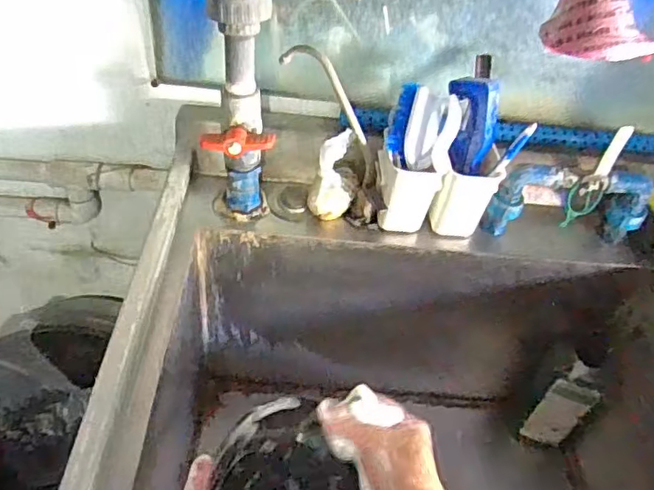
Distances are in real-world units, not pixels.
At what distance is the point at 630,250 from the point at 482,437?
1.499 ft

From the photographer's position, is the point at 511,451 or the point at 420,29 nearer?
the point at 420,29

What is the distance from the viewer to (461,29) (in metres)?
0.72

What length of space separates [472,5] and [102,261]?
2.731 feet

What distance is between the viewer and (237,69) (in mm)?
644

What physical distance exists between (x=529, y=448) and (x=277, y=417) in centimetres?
66.3

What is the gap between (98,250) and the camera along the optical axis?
1.09 metres

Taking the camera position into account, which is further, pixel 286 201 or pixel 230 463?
pixel 286 201

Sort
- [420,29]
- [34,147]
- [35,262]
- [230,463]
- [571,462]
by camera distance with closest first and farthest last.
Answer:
[230,463] < [420,29] < [34,147] < [571,462] < [35,262]

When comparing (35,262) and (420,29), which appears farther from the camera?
(35,262)

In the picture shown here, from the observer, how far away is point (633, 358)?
0.87 metres

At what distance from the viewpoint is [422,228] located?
796 mm

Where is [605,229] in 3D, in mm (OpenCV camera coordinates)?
(393, -26, 821)

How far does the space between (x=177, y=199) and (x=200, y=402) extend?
1.435 feet

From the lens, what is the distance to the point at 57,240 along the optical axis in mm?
1091

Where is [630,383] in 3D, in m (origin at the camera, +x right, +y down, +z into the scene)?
(0.445, 0.197, 0.883)

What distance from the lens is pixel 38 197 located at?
0.96 m

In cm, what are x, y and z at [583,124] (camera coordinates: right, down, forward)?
(36.9, -17.7, 81.6)

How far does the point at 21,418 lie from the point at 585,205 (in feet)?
3.10

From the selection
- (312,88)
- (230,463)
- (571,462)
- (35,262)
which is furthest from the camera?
(35,262)

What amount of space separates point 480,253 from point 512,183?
11.7cm

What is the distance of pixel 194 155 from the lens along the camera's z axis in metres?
0.80

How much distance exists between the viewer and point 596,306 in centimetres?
90.6
